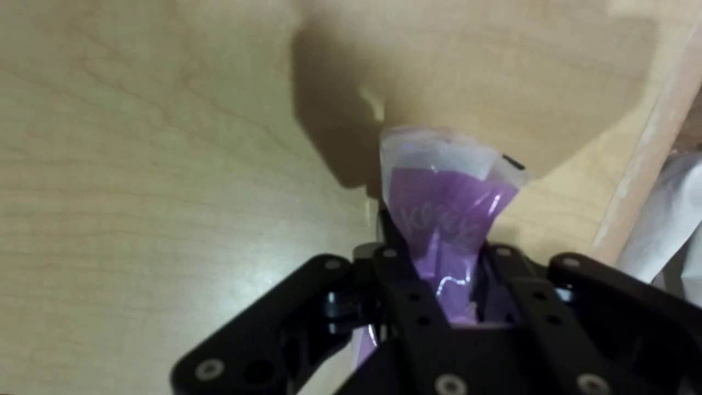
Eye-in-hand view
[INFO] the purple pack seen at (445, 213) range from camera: 14.0 centimetres.
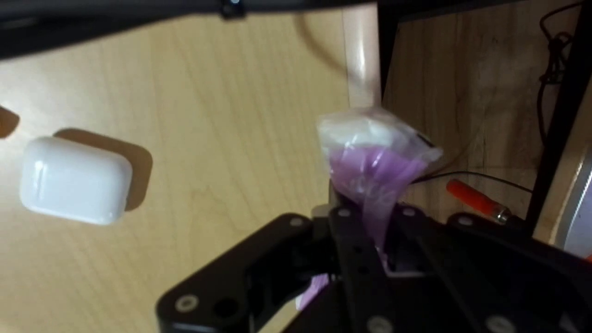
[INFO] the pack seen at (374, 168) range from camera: 14.4 centimetres.
